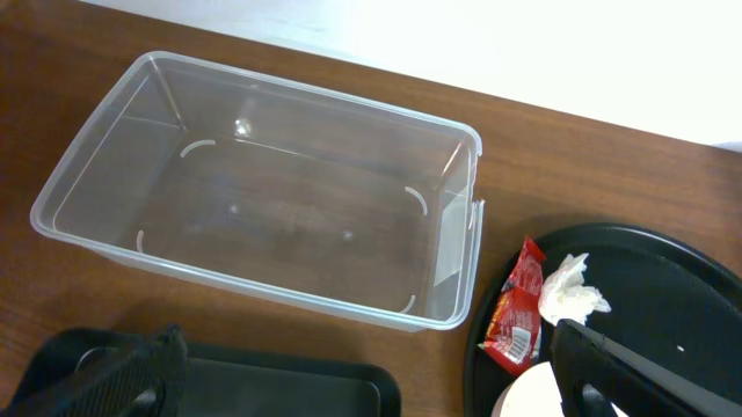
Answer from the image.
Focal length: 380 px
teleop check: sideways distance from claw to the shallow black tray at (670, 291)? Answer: That's 0.32 m to the right.
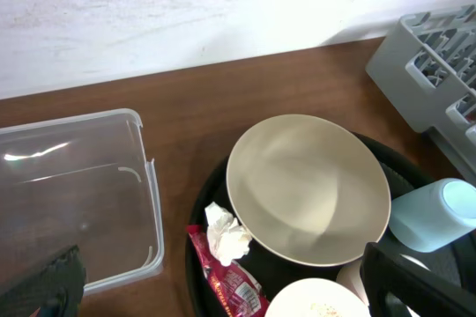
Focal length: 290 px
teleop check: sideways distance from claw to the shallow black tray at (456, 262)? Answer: That's 0.30 m to the right.
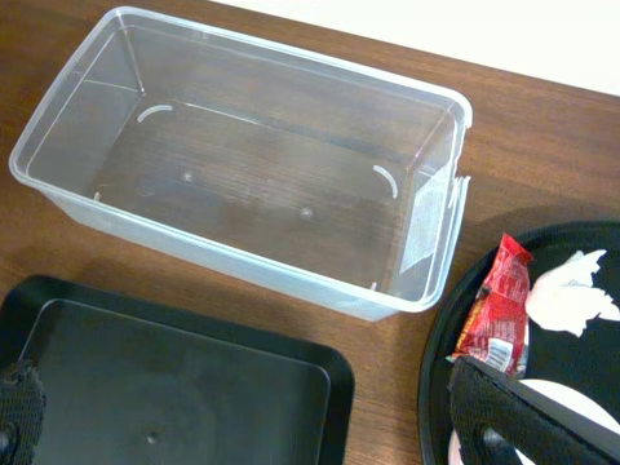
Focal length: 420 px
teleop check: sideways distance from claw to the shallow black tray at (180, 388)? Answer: That's 0.05 m to the left.
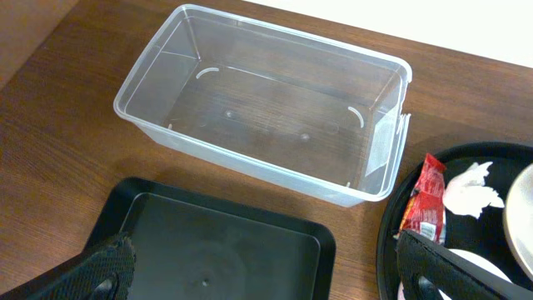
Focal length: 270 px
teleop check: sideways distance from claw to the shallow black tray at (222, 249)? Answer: That's 0.05 m to the left.
